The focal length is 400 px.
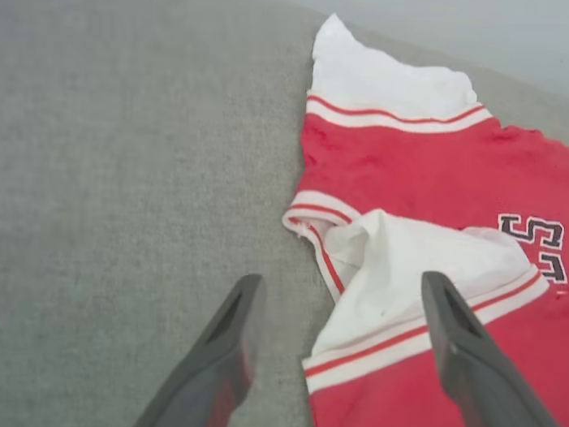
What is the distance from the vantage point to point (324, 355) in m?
0.184

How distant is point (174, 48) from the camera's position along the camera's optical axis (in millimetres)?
275

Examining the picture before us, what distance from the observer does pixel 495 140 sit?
0.992 ft

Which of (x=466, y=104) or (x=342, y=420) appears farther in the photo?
(x=466, y=104)

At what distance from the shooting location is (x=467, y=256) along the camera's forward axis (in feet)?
0.643

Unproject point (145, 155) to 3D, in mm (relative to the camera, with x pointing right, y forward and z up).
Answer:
(-71, 225, 30)

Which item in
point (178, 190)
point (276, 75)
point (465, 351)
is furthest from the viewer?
point (276, 75)

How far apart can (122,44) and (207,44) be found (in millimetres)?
51

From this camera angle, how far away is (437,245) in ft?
0.632

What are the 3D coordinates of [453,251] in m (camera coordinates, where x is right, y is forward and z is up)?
(0.088, 0.195, -0.019)

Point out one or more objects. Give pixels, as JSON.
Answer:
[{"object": "folded white sleeve", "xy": [417, 270]}]

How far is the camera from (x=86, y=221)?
20.0 centimetres

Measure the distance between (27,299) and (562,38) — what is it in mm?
761

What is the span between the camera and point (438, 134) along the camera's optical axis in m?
0.289

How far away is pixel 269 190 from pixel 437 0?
47.7 cm

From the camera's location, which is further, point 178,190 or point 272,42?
point 272,42

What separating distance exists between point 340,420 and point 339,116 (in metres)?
0.184

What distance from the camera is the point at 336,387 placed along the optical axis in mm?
177
